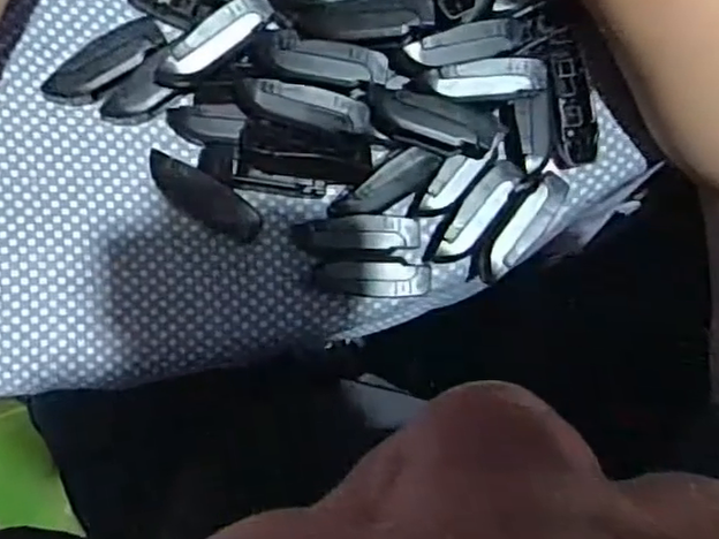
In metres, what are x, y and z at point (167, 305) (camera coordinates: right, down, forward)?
(-0.085, 0.016, 0.330)

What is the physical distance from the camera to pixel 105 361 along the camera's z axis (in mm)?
329

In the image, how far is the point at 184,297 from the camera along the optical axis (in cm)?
33.1

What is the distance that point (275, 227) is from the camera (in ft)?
1.10

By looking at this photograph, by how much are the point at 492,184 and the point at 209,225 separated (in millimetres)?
127

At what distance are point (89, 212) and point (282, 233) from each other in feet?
0.28

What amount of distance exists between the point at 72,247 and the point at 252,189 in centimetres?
8.3

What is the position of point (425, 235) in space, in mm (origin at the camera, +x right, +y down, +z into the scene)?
(30, -16, 340)

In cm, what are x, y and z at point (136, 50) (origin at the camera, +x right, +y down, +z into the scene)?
(-9.6, -9.5, 32.5)

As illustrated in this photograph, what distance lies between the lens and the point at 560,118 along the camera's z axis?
1.081 feet

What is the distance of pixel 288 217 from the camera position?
1.100 ft

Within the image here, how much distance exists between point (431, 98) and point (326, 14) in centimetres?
5.6

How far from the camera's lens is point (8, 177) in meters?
0.33

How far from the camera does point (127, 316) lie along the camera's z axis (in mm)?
329

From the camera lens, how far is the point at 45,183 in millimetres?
331

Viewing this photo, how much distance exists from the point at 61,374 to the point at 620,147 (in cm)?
27.3

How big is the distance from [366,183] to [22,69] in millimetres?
160

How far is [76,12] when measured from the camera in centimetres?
33.5
